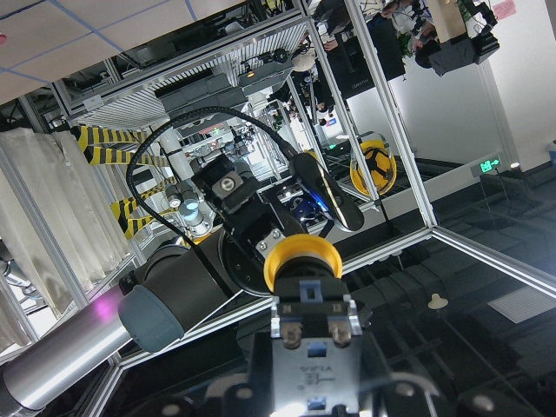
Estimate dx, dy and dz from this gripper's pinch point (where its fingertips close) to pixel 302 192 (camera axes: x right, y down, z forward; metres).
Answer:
(0.007, -0.073, 0.193)

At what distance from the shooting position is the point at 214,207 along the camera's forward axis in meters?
0.256

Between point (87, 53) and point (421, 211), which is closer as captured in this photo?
point (87, 53)

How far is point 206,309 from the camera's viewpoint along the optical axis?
43.4 cm

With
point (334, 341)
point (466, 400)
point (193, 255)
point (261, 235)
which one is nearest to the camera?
point (466, 400)

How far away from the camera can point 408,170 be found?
4.402 feet

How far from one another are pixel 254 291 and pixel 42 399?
39.7cm

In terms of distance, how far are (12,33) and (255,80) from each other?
5.225 feet

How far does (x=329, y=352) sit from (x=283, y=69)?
2402 mm

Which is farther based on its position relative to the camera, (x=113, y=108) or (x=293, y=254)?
(x=113, y=108)

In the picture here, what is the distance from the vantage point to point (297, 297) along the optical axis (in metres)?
0.143

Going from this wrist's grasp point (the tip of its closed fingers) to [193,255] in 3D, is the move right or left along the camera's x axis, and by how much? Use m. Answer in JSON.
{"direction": "left", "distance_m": 0.106}

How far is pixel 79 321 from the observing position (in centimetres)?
53.3

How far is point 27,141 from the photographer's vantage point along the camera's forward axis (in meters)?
2.559

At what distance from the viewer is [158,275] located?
43.7 cm

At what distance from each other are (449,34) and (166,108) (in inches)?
55.66

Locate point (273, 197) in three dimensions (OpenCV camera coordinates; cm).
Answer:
(-0.6, -1.0, 33.2)

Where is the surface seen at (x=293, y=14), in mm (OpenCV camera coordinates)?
(59, -890, 1830)

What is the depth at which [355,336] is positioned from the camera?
12.7cm

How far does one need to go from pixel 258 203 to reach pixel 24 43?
920 millimetres

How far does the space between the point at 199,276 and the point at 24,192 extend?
1130 mm

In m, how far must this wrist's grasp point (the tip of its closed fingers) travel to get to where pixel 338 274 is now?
0.040

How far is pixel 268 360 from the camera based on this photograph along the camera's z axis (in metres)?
0.124

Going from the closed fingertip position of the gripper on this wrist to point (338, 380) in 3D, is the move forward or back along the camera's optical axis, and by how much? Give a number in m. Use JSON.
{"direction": "back", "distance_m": 0.042}

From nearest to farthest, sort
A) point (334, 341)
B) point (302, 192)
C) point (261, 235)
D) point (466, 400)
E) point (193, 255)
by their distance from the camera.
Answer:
point (466, 400), point (334, 341), point (261, 235), point (302, 192), point (193, 255)

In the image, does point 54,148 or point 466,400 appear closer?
point 466,400

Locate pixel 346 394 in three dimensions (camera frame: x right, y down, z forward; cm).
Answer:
(1.8, 5.1, 11.0)
